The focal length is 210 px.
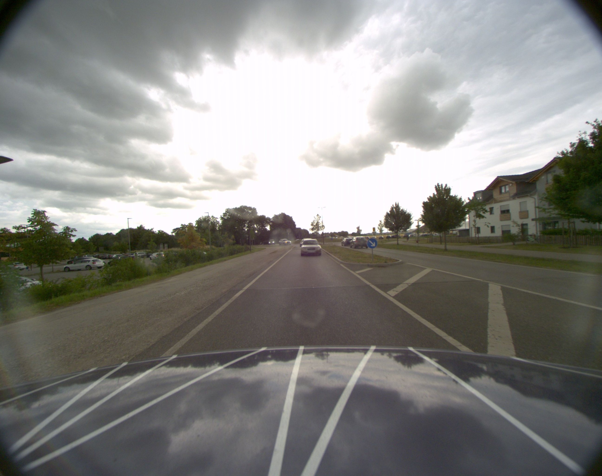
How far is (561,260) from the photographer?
13.2 meters

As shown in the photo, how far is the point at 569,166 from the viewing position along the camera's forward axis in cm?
989

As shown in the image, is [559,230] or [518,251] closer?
[518,251]

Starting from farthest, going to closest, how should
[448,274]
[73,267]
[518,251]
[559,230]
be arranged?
[73,267] → [559,230] → [518,251] → [448,274]

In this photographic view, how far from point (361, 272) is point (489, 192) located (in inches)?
1473

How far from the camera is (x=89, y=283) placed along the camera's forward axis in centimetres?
1027

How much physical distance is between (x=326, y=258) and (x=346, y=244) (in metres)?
20.3

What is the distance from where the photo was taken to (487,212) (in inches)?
1074

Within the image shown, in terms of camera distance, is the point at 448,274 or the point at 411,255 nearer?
the point at 448,274

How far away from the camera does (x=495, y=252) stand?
1889 centimetres

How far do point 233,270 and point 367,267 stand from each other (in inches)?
309

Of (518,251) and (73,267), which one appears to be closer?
(518,251)

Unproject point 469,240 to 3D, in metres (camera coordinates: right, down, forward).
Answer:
(25.46, 0.05, 32.09)

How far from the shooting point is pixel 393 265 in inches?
429

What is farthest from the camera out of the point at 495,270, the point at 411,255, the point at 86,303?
the point at 411,255

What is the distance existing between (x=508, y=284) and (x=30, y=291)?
57.7ft

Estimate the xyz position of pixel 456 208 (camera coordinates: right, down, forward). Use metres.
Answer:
(14.65, -3.04, 20.14)

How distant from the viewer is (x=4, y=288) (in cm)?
739

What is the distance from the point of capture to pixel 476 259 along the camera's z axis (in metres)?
12.9

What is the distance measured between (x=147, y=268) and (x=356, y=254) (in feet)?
52.1

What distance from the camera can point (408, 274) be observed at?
8.85m

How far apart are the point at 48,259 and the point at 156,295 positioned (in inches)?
321

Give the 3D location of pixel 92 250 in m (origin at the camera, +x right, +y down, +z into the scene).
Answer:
(-73.82, 3.64, 74.43)
